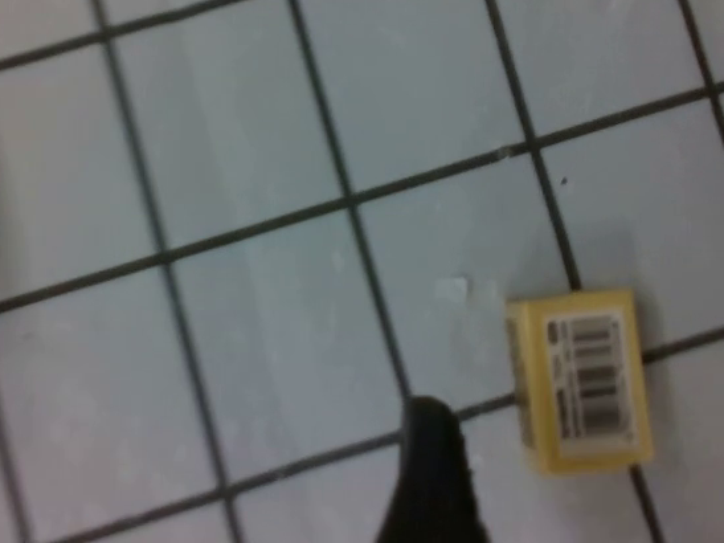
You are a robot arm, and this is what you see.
What's the grasp width for the eraser? (Unit: inches)
=> 1.0
Camera distance of the eraser? (Unit: inches)
=> 6.5
